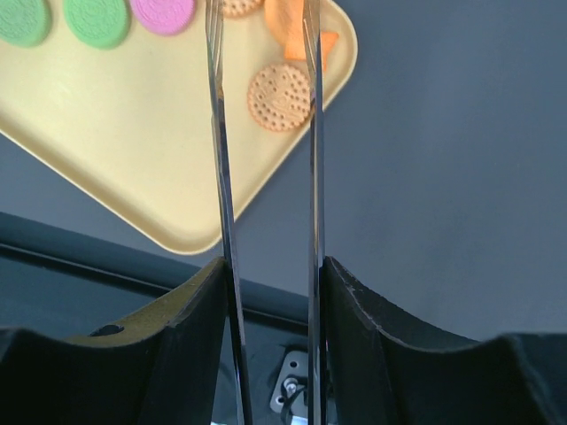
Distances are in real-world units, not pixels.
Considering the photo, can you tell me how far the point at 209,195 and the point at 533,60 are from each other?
267 mm

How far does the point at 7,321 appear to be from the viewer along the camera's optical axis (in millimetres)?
307

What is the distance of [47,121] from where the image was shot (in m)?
0.265

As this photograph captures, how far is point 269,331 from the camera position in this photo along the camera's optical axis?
313 millimetres

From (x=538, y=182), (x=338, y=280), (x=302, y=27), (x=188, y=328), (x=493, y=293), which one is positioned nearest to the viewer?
(x=188, y=328)

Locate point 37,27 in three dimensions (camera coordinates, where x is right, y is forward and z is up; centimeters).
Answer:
(-17.2, 24.0, 13.1)

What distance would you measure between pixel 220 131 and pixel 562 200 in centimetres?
28.6

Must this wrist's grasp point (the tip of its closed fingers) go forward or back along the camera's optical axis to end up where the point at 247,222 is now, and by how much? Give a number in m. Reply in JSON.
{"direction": "forward", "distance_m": 0.141}

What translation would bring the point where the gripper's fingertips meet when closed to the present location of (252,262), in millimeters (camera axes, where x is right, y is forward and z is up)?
(-22, 150, -20)

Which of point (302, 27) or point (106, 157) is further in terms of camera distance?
point (106, 157)

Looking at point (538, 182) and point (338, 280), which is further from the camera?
point (538, 182)

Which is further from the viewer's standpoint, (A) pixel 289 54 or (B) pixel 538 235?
(B) pixel 538 235

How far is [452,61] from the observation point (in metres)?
0.257

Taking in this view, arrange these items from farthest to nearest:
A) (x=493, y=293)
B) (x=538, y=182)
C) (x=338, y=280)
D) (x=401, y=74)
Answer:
(x=493, y=293)
(x=538, y=182)
(x=401, y=74)
(x=338, y=280)

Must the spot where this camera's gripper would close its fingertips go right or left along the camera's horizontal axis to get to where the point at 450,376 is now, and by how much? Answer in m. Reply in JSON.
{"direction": "right", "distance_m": 0.025}

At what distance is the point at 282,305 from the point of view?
31.5cm

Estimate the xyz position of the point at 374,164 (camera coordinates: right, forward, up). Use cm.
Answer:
(7.3, 27.7, 4.1)

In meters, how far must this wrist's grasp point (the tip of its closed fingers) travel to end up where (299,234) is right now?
0.144

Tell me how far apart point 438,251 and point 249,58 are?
0.719ft

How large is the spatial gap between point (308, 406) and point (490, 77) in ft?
1.058

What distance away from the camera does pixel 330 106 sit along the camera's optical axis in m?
0.265

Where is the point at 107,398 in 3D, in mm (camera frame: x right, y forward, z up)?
(-25, 48, -26)

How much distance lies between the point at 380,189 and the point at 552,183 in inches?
5.59

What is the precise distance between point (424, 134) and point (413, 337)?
9.37 inches

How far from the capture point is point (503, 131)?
0.270 meters

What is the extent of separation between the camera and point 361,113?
10.49 inches

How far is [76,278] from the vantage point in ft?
0.989
